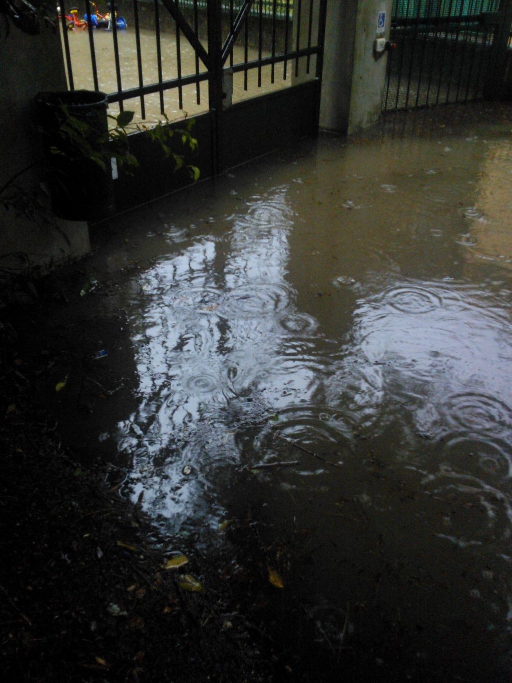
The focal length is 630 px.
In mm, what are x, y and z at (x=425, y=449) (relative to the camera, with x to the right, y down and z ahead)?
(912, 579, 3395)

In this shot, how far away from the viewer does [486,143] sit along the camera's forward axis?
833 centimetres

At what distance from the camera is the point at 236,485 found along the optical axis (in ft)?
10.4

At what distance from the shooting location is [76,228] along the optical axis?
5.17 metres

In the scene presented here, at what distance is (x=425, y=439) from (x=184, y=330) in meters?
1.79

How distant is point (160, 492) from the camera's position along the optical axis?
10.2 feet

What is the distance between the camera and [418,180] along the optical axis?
7.04 metres

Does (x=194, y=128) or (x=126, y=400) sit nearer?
(x=126, y=400)

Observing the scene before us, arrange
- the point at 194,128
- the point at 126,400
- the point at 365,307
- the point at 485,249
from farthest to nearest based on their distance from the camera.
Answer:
1. the point at 194,128
2. the point at 485,249
3. the point at 365,307
4. the point at 126,400

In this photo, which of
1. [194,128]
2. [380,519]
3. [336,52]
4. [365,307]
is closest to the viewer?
[380,519]

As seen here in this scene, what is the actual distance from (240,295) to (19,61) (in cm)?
220

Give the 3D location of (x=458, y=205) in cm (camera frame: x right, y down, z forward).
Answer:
(203, -136, 639)

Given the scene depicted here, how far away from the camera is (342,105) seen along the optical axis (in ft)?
27.6

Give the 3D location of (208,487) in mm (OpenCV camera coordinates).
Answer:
(-235, 730, 3144)

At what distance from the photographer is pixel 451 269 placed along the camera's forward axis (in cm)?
522

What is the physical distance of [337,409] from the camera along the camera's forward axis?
3.66 metres

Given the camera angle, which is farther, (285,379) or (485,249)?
(485,249)

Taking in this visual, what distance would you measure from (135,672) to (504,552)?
1.67 meters

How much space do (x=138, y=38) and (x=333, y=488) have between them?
4.42 meters

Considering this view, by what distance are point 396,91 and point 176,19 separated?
21.7 feet

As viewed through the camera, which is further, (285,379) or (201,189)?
(201,189)

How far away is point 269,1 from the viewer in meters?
7.77

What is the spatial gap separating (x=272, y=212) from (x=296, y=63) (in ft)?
9.36
